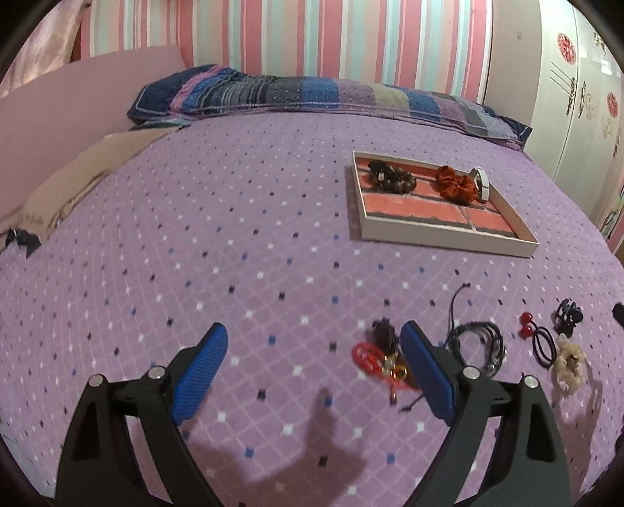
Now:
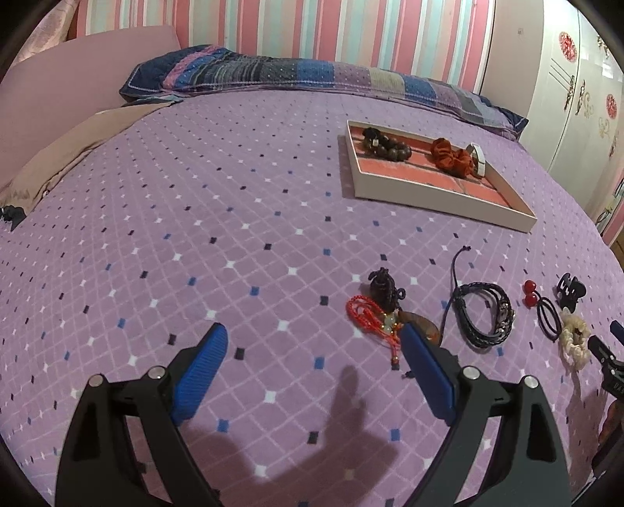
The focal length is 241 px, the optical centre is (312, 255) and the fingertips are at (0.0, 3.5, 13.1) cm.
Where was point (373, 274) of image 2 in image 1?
[376, 323]
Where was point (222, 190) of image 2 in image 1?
[236, 234]
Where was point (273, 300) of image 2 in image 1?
[288, 347]
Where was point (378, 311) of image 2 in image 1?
[379, 355]
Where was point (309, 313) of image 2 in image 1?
[319, 359]
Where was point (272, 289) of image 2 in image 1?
[288, 338]
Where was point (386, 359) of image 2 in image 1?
[385, 397]
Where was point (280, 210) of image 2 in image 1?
[292, 257]
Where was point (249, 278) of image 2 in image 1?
[266, 327]
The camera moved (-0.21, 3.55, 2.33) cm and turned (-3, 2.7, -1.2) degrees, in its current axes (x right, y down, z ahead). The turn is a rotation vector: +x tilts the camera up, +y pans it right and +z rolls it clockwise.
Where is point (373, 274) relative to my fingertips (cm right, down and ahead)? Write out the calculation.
Match in image 1: (376, 323)
Lens distortion: too large to triangulate
Depth by eye ≈ 18.2 cm
Right of the camera ≈ 4.8 cm
Down from the camera ≈ 1.4 cm
Offset = (right, down, depth) − fingertips = (4.8, 1.4, 18.2) − (0.0, 3.5, 13.1) = (4.8, -2.1, 5.1) cm
Between the fingers? no
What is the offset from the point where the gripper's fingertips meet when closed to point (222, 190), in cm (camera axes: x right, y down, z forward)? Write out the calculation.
Match in image 1: (236, 234)
Lens distortion: too large to triangulate
Depth by eye ≈ 27.9 cm
Right of the camera ≈ -11.3 cm
Down from the camera ≈ -8.2 cm
Offset = (right, down, depth) − fingertips = (-11.3, -8.2, 27.9) − (0.0, 3.5, 13.1) = (-11.3, -11.7, 14.8) cm
Between the fingers? no
